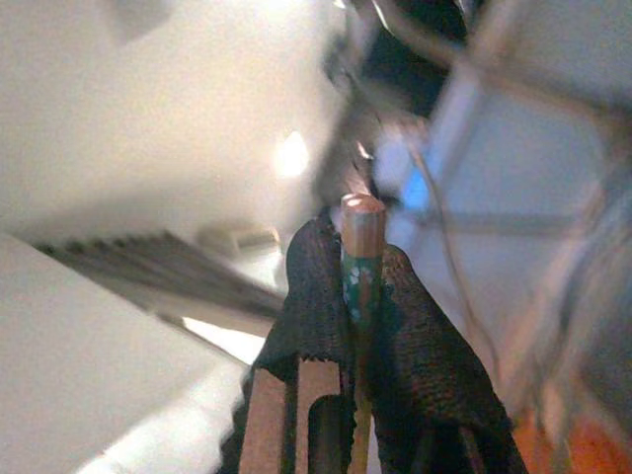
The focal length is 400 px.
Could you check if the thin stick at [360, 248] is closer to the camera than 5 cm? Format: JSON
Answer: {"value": false}
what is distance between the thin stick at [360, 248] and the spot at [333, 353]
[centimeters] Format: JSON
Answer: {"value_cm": 2.0}
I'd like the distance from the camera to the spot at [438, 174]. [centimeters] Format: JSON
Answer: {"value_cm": 48.1}
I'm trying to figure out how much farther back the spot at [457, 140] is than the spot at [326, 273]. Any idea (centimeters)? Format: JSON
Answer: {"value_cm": 39.9}
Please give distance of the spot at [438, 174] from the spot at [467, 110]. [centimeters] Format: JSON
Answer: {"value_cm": 8.1}
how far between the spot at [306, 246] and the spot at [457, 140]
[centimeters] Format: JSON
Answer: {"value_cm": 44.2}
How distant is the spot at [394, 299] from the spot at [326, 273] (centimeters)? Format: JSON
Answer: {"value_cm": 1.4}
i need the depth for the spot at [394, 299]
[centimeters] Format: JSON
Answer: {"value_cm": 7.2}
